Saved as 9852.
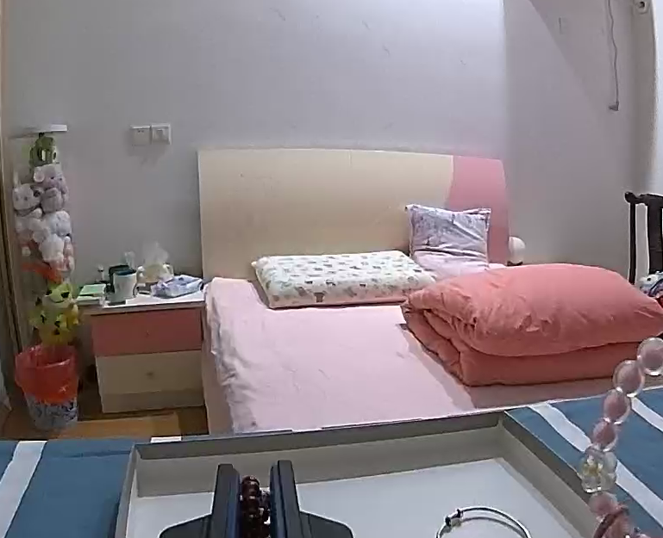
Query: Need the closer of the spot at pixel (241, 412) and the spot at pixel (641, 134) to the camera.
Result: spot at pixel (241, 412)
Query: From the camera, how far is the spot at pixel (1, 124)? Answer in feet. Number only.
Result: 6.4
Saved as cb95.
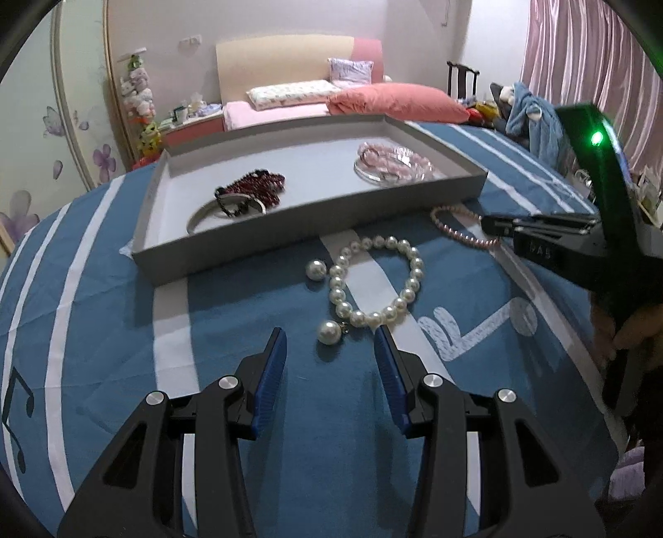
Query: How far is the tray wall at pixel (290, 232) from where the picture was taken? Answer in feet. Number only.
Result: 0.6
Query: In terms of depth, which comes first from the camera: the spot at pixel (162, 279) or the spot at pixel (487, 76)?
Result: spot at pixel (162, 279)
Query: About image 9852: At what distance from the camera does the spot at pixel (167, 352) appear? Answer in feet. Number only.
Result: 6.6
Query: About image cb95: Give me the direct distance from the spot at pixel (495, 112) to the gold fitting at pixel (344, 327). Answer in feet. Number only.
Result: 8.1
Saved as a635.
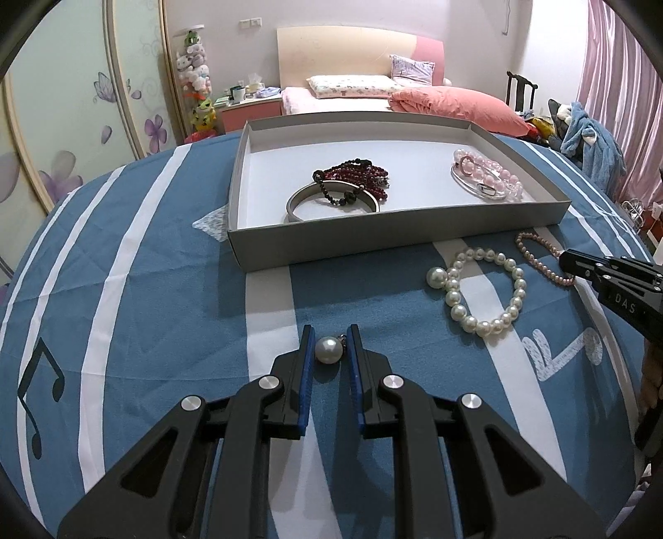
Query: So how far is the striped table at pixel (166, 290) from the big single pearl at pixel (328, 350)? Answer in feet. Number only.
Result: 0.4
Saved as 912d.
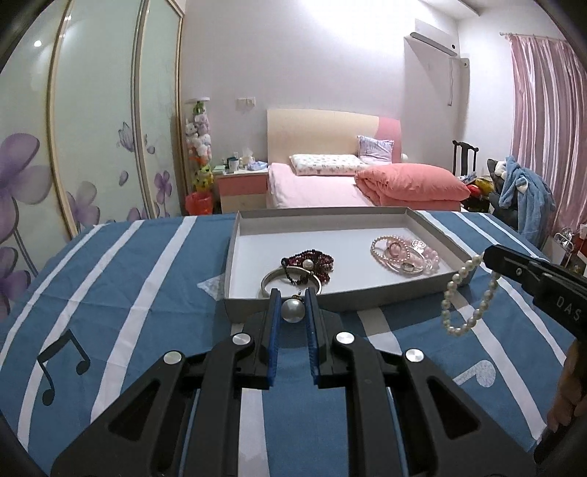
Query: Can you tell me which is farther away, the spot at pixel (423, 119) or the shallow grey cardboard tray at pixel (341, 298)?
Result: spot at pixel (423, 119)
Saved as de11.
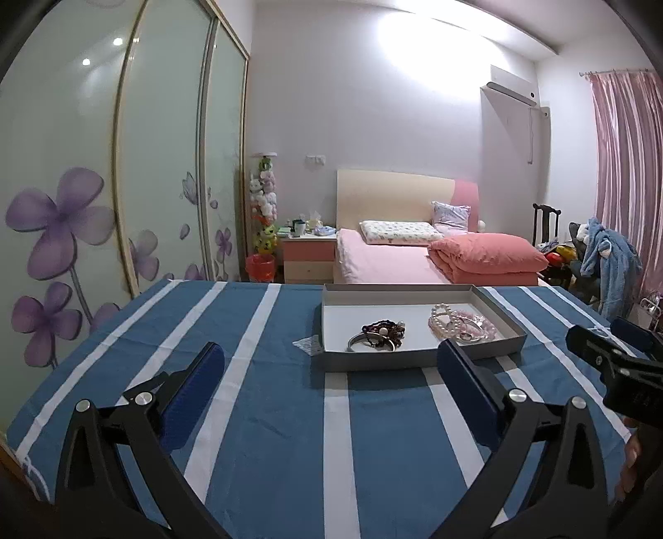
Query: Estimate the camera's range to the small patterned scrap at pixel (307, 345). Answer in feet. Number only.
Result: 1.2
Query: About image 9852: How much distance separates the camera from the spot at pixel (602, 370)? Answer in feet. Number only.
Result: 4.5
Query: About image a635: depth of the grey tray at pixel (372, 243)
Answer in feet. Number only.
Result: 0.5
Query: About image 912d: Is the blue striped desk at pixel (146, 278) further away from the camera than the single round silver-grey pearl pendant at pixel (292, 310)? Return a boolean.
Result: True
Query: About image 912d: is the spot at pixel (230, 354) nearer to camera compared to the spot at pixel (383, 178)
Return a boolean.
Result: True
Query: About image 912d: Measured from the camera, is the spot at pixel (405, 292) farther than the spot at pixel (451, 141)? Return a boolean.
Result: False
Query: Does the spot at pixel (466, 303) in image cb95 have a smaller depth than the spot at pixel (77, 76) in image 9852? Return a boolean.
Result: True
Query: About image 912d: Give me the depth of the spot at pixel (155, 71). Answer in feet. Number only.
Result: 3.8
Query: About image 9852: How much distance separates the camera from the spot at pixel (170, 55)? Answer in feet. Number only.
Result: 7.0
